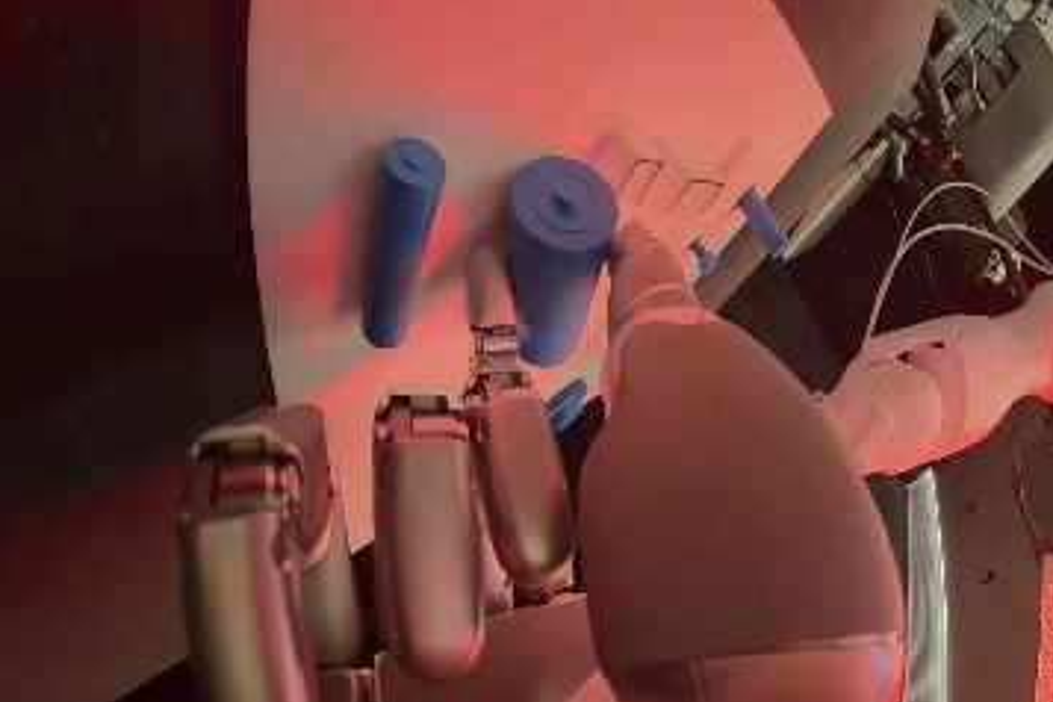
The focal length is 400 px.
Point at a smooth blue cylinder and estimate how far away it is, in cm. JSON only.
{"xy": [411, 172], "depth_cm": 7.6}
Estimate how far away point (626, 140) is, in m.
0.13
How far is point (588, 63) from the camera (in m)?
0.10
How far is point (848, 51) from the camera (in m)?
0.21
